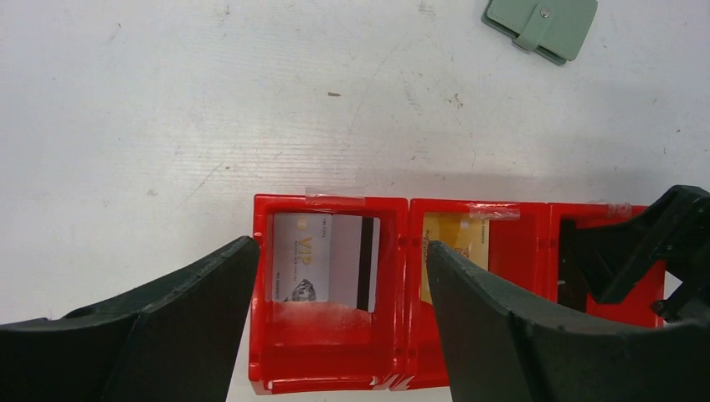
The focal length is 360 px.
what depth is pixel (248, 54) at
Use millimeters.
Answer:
343 millimeters
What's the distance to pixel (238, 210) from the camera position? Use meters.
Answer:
0.35 meters
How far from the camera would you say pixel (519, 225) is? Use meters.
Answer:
0.33 meters
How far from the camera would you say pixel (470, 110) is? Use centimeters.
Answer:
38 centimeters
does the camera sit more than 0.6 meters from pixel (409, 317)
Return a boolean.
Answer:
false
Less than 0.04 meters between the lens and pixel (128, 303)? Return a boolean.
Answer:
false
